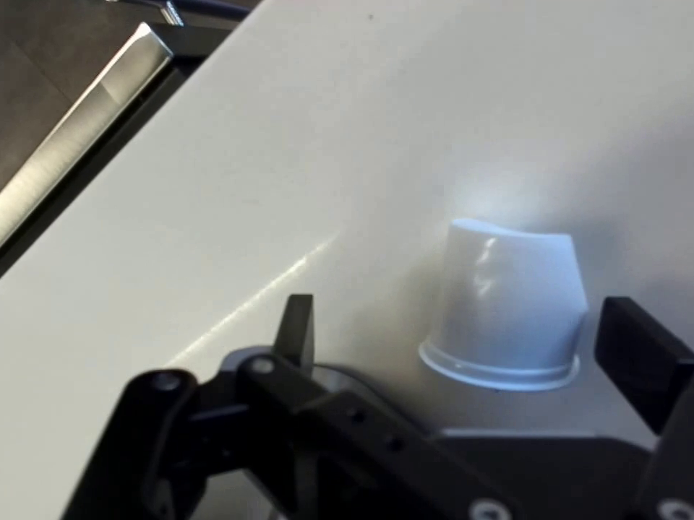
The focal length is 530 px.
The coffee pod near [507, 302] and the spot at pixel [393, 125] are 70 millimeters apart.
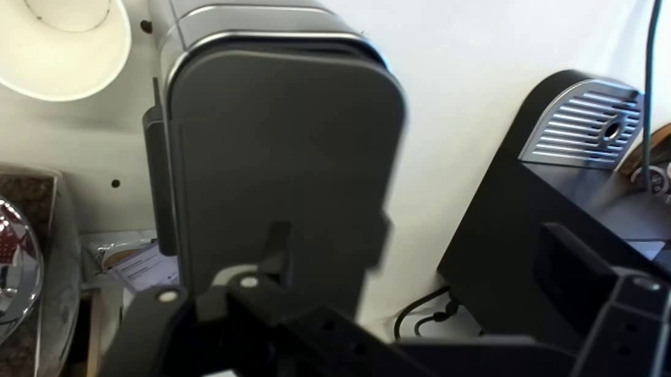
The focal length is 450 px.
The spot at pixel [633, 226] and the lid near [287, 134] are 465 millimeters apart.
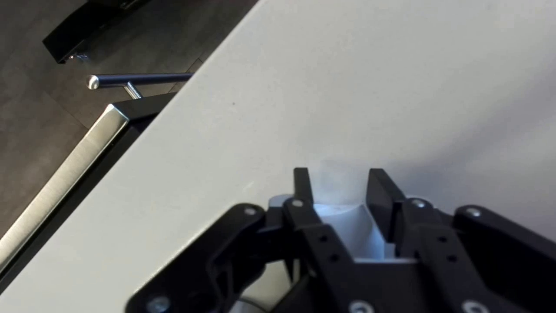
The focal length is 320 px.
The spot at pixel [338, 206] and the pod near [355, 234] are 23 millimeters apart.
